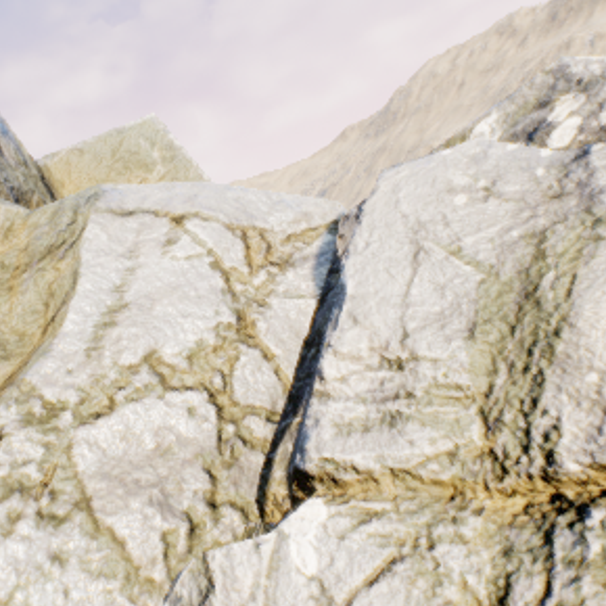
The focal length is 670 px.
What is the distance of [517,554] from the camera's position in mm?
4301

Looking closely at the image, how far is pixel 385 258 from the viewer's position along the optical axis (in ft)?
19.4

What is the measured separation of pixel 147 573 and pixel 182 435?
1331 mm

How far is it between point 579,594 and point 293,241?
5603mm

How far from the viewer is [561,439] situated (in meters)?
4.41

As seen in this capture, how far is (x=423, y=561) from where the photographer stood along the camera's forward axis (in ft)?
14.8

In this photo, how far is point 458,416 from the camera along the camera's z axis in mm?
5013

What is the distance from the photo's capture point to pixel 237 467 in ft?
22.0

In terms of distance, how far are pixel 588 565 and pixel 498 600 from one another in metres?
0.57

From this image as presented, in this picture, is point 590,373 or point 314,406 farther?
point 314,406

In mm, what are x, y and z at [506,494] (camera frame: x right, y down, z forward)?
(1243, 1197, 4713)

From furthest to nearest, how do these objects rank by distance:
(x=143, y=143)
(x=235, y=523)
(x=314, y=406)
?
(x=143, y=143)
(x=235, y=523)
(x=314, y=406)

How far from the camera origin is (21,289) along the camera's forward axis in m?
7.81

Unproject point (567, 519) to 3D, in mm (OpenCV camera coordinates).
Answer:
(1429, 1190, 4218)

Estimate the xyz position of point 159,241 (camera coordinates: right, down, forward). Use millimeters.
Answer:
(-1794, -771, 8022)

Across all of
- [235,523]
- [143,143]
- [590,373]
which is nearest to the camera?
[590,373]

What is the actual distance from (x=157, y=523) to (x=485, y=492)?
2894 millimetres

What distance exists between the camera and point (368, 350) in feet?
18.1

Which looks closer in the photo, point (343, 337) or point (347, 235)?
point (343, 337)

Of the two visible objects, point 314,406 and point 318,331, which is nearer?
point 314,406

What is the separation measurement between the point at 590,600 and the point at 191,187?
6404 mm

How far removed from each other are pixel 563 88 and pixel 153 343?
473 centimetres

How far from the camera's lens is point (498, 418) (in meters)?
4.86
